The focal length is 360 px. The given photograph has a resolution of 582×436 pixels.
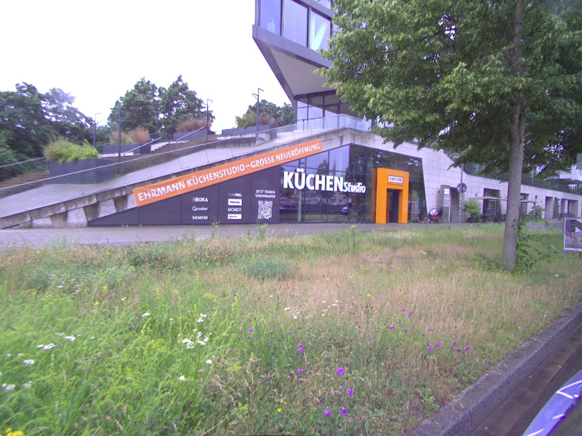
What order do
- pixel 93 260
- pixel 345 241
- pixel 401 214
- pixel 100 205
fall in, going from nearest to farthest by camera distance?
pixel 93 260, pixel 345 241, pixel 100 205, pixel 401 214

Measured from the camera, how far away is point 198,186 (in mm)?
17834

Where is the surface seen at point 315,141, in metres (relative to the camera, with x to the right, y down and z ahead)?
(1.53, -4.65, 22.66)

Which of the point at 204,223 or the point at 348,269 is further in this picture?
the point at 204,223

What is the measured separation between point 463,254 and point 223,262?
6413 mm

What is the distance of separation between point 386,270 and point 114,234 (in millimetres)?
9636

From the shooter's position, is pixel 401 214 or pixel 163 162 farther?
pixel 401 214

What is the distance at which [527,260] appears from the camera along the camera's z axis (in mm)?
8109

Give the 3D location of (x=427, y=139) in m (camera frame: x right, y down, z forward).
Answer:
(3.24, -1.80, 8.68)

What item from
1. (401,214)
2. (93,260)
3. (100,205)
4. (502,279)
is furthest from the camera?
(401,214)

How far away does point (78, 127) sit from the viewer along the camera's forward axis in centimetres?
3988

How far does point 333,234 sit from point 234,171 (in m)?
7.63

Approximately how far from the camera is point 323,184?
23.1m

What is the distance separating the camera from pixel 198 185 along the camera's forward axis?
58.5 feet

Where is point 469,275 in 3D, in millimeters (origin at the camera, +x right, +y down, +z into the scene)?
(3087, 961, 6385)

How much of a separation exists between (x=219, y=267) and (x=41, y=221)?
1155 centimetres

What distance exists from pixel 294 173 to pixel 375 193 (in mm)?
8321

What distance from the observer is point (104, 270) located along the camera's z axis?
4.60 m

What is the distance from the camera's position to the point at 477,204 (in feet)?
121

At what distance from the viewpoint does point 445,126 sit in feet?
34.2

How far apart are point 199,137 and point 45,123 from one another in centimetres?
2038

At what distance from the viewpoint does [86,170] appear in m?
15.0

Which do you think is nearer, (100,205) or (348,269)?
(348,269)
